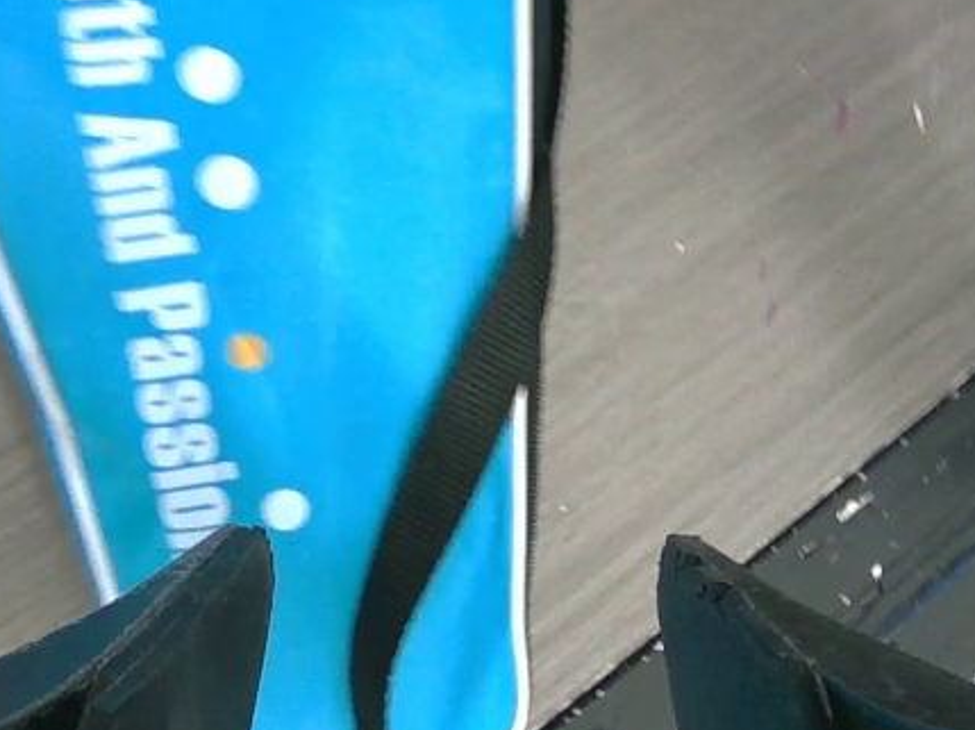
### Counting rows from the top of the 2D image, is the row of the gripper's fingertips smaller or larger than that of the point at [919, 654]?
Smaller

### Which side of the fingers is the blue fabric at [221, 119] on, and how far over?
5.5 centimeters left

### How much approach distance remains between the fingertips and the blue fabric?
Roughly 10.3 centimeters

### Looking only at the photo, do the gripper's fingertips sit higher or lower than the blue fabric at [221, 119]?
Lower

